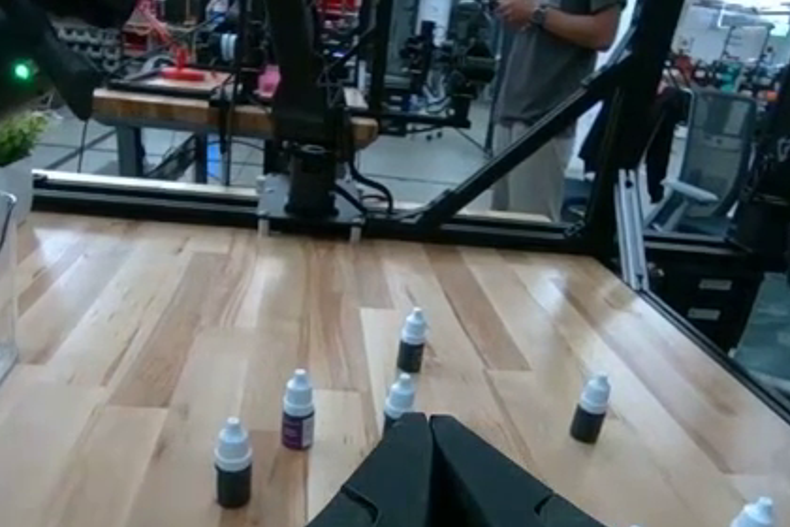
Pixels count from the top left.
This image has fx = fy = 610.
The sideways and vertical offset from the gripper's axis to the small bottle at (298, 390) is 2.3 inches to the left and 3.6 inches down.
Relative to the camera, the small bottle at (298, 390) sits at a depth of 13.9 inches.
